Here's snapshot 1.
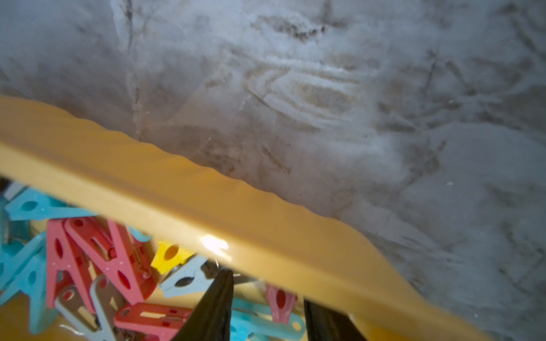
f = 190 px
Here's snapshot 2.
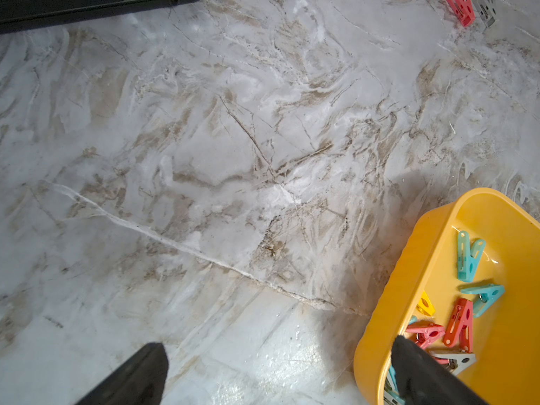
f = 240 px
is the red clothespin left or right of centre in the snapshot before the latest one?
Left.
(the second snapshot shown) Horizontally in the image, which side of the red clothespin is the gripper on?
Left.
